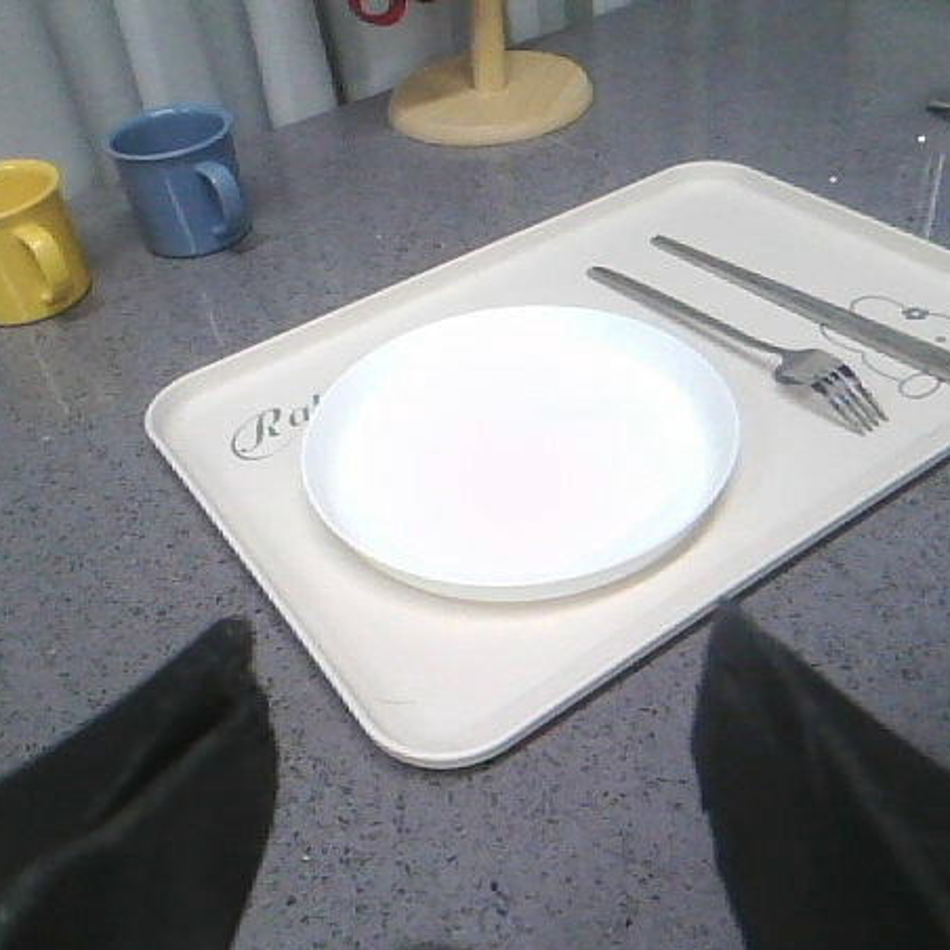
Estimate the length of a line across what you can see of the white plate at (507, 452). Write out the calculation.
Actual size ≈ 18.0 cm
Edge pixels: (302, 475), (735, 432)
Apparent size = √((735 - 302)² + (475 - 432)²) = 435 px
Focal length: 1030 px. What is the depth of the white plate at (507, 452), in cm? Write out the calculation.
Distance = focal length · actual size / apparent size = 1030 · 18.0 / 435 = 42.6 cm
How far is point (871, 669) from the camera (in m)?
0.350
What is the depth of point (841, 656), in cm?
35.6
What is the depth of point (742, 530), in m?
0.403
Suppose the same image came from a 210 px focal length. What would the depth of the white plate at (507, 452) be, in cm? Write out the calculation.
Distance = focal length · actual size / apparent size = 210 · 18.0 / 435 = 8.7 cm
